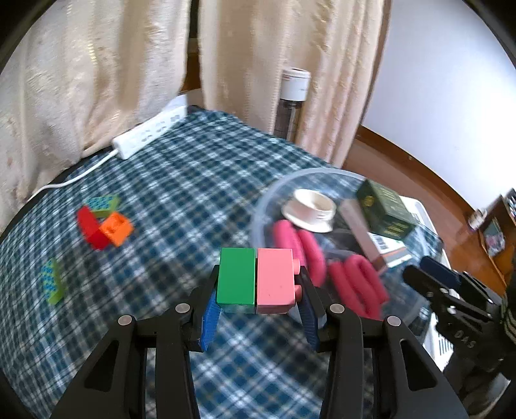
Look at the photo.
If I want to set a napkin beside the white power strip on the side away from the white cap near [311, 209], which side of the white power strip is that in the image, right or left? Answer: left
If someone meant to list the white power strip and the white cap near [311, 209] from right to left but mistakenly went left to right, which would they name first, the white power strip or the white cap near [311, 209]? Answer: the white power strip
